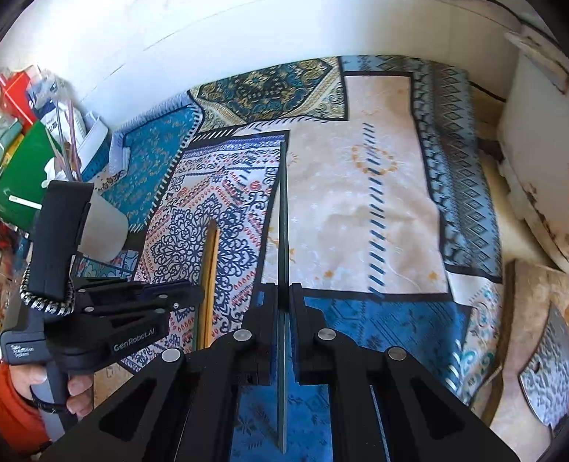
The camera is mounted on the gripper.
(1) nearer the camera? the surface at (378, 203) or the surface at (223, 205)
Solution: The surface at (378, 203)
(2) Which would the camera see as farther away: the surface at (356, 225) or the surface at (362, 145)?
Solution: The surface at (362, 145)
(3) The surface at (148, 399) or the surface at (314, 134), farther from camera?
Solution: The surface at (314, 134)
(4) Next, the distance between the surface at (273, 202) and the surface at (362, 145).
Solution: 125 mm
